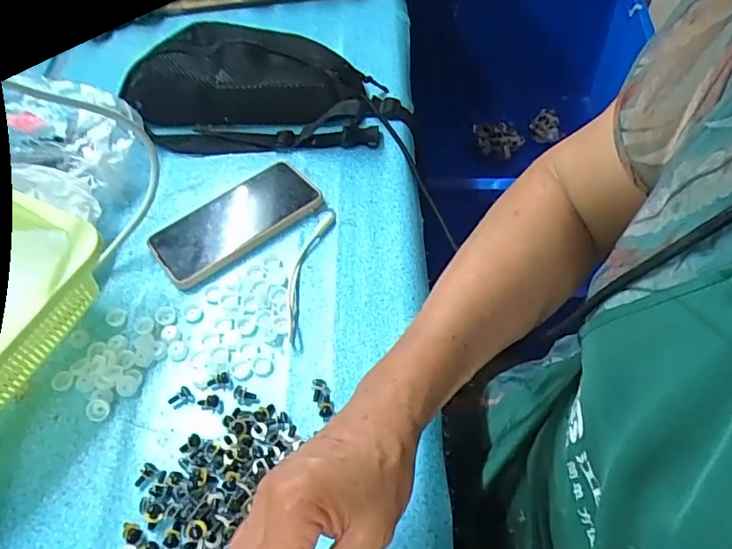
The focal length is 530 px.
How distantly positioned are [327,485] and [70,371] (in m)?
0.295

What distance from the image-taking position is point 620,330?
24.3cm

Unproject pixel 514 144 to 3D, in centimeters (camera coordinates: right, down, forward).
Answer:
(34.5, -30.2, 123.4)

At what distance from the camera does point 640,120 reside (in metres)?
0.286

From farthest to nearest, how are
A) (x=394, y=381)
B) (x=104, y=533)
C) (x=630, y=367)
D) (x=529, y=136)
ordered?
(x=529, y=136) > (x=104, y=533) > (x=394, y=381) > (x=630, y=367)

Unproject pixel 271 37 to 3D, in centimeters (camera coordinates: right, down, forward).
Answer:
(-10.2, -25.6, 57.5)

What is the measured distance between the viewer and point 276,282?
47.7 centimetres

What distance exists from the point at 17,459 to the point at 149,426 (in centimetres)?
10.0

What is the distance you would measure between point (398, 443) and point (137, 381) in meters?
0.253

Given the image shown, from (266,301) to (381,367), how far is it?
0.601 feet

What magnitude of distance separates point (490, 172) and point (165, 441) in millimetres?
1046

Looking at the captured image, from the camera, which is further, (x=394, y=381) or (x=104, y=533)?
(x=104, y=533)

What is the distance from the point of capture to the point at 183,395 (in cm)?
41.6

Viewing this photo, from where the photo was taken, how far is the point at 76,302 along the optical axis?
0.439 metres

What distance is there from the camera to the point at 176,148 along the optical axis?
57.6cm

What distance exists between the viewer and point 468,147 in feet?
3.901

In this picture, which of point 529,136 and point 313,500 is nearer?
point 313,500

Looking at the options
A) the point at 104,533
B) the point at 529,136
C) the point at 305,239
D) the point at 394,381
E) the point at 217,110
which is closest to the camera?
the point at 394,381

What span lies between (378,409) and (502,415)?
0.248 meters

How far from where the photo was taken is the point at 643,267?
240 mm

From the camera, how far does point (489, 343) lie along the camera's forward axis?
0.336 metres

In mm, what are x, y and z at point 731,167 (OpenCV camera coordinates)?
(144, -42, 210)

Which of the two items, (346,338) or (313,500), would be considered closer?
(313,500)
